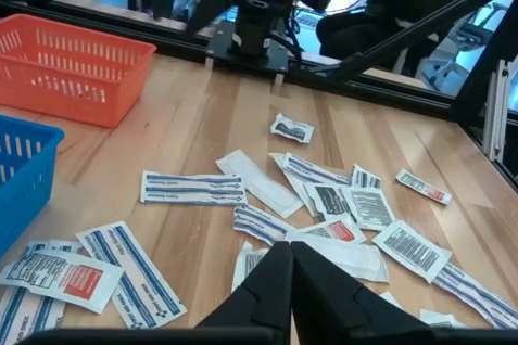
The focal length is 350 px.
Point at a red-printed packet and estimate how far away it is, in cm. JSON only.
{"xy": [63, 276], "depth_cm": 21.3}
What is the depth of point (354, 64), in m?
0.539
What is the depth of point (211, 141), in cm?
37.8
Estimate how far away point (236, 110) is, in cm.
44.7
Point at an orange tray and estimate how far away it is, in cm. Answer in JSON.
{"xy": [53, 68], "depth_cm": 31.1}
